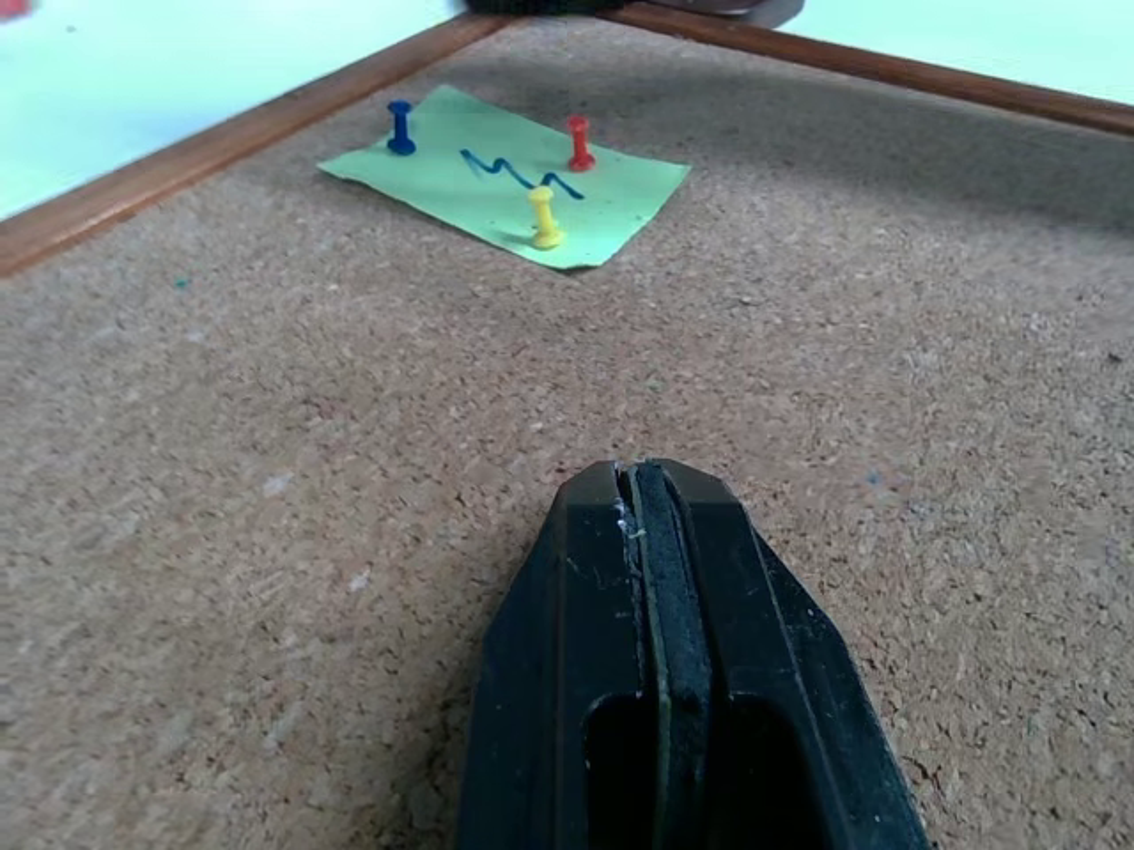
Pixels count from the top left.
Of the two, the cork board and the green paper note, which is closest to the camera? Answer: cork board
